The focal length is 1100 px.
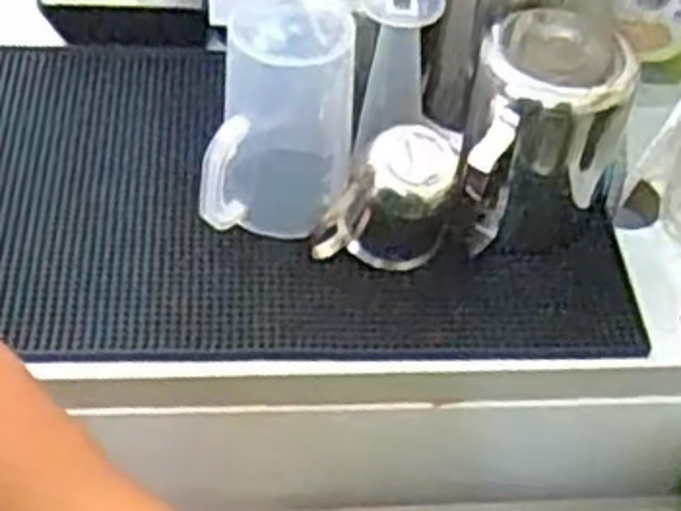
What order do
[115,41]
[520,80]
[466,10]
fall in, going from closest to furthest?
[520,80] < [466,10] < [115,41]

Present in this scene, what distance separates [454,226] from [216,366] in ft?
0.622

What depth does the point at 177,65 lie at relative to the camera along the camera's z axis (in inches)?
33.56

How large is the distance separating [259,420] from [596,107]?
0.275 metres

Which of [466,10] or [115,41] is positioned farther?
[115,41]

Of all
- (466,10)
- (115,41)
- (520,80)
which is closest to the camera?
(520,80)

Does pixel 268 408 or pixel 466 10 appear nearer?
pixel 268 408

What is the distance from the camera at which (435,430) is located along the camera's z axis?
2.282ft

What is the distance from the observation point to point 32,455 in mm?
339

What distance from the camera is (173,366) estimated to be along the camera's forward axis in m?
0.643

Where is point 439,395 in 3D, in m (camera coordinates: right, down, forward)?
(0.061, 0.086, 0.675)

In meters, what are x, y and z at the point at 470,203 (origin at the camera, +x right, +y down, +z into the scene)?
(0.085, -0.034, 0.714)

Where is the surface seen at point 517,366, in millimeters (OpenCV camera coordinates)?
(108, 67, 666)

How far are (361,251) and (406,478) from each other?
0.153 m

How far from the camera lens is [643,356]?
674 millimetres

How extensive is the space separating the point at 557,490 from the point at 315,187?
260 millimetres

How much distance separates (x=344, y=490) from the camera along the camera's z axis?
717 mm

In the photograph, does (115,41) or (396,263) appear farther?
(115,41)

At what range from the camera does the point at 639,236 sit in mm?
753

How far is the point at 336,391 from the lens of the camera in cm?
66.4

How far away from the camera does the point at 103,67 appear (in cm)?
86.2

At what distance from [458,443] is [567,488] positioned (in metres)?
0.088
